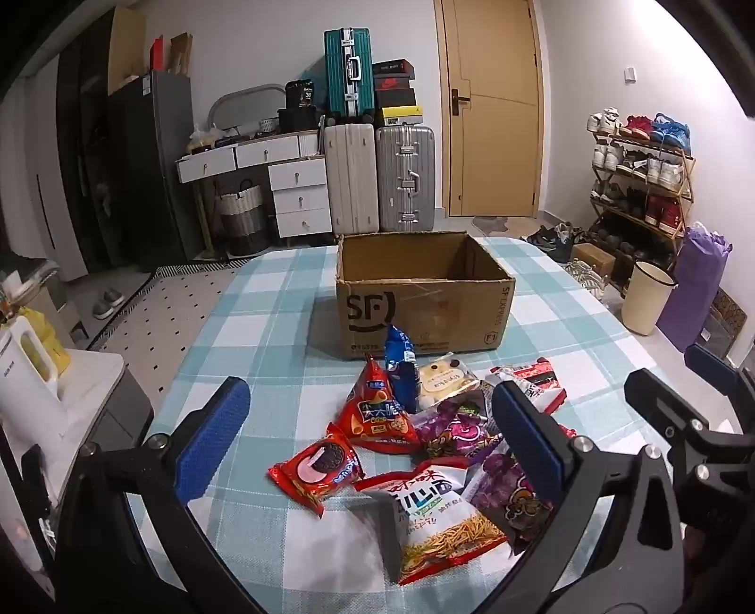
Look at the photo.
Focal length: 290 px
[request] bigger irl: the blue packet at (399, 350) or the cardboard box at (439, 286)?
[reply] the cardboard box
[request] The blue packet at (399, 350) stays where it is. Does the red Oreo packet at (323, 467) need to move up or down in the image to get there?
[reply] up
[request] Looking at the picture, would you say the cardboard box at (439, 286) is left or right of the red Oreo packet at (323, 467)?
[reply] right
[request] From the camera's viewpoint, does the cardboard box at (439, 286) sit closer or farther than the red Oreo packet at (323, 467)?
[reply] farther
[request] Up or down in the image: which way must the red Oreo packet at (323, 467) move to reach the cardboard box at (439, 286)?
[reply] up
